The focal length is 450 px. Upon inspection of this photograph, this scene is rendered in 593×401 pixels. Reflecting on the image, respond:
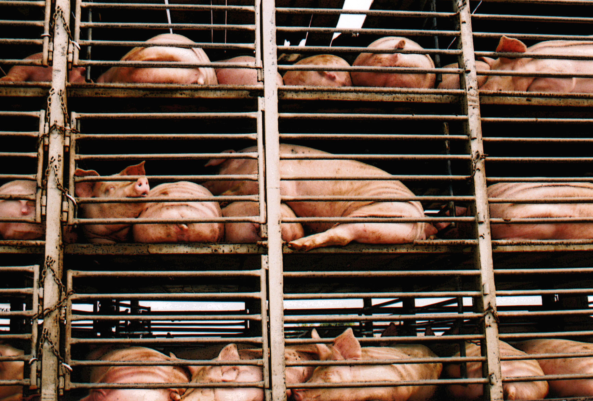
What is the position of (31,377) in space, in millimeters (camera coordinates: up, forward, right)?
(-726, 1839, -1083)

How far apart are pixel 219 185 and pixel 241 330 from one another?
130 cm

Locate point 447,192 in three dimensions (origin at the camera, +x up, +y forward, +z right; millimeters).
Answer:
(56, 3047, 1022)

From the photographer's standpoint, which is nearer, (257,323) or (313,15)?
(257,323)

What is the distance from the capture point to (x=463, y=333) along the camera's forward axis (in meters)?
2.77

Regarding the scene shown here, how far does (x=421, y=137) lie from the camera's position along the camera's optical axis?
217 cm

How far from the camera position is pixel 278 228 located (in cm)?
202

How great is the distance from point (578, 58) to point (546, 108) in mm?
278

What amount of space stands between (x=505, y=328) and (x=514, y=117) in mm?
1875

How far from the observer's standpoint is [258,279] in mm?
2025

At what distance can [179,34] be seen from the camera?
250 centimetres

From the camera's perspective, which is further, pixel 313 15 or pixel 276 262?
pixel 313 15

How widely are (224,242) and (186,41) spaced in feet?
3.54

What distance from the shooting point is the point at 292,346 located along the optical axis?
2221 mm

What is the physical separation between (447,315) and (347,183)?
81 centimetres

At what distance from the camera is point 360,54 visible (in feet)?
8.42

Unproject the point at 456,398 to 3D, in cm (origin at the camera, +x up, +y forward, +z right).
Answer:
(-95, 215, 76)

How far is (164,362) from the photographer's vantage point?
1870mm

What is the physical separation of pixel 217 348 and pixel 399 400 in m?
1.09

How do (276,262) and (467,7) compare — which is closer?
(276,262)

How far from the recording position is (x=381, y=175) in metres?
2.17
